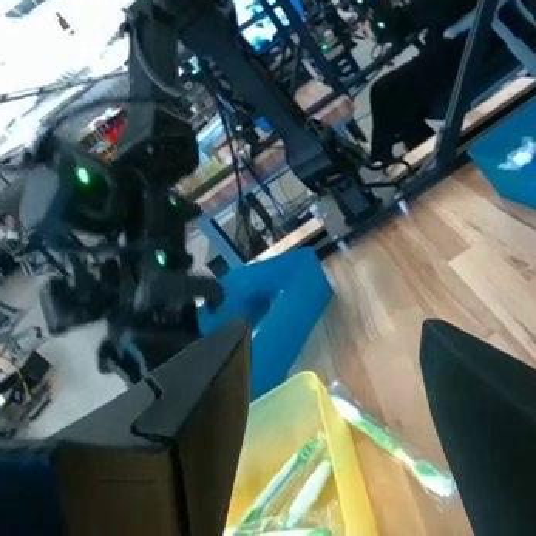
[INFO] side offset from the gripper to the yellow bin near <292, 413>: left: 0.012m
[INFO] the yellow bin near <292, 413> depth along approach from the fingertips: 0.292m
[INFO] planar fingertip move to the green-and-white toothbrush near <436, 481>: right: 0.089m, then down: 0.206m
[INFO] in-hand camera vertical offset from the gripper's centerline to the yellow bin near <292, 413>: down: 0.235m
